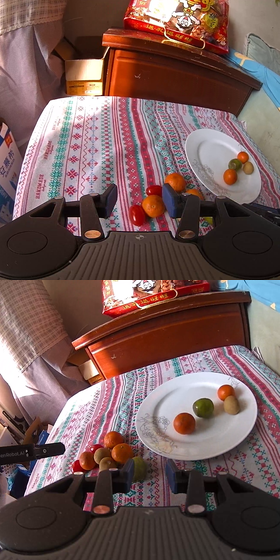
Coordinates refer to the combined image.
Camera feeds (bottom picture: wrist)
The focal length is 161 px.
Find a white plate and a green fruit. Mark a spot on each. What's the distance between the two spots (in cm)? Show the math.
White plate: at (163, 400), depth ≈ 29.6 cm
Green fruit: at (140, 468), depth ≈ 19.6 cm
Offset across the image ≈ 10.7 cm
Depth offset = 29.6 - 19.6 = 10.0 cm
Total distance = sqrt(offset across the image^2 + depth offset^2) = sqrt(10.7^2 + 10.0^2) = 14.6 cm
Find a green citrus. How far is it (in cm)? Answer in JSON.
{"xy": [203, 408], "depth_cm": 21.8}
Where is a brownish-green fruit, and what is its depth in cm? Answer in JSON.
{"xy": [232, 405], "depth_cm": 20.7}
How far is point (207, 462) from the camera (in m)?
0.187
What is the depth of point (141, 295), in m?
0.422
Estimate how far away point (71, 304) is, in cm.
58.8
